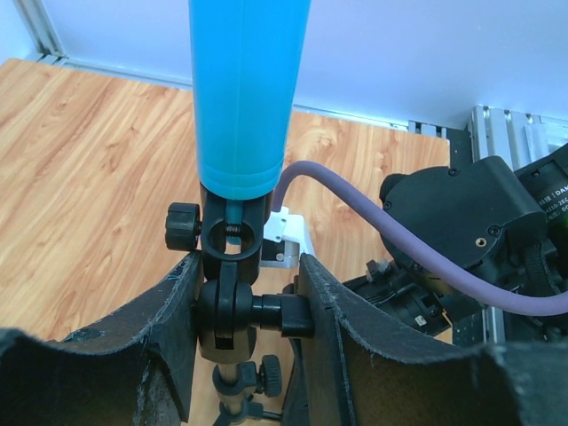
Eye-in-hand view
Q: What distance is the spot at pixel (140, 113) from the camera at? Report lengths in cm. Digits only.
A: 54.2
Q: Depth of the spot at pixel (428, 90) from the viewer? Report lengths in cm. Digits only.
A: 59.5
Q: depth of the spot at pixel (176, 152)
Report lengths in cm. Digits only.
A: 50.2
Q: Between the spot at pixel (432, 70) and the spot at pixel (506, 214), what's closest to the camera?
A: spot at pixel (506, 214)
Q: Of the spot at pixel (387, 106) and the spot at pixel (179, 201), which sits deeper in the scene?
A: spot at pixel (387, 106)
